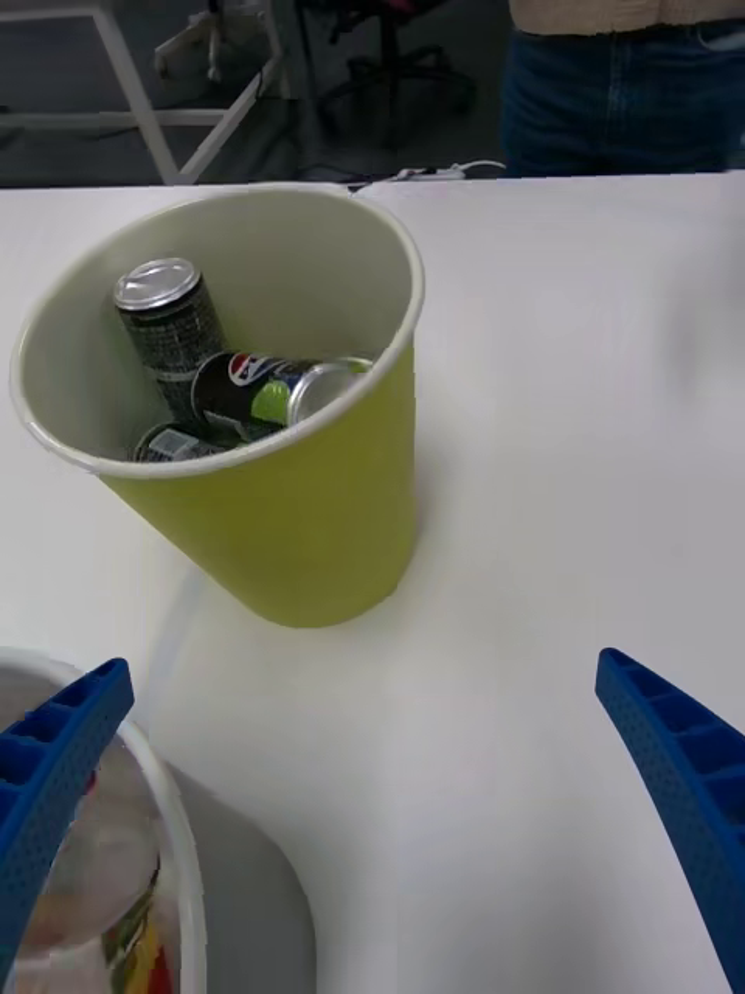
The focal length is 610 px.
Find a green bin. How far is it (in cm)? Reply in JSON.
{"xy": [295, 528], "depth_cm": 30.4}
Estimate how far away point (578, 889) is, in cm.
33.0
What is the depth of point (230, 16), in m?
2.86
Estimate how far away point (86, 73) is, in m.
3.15
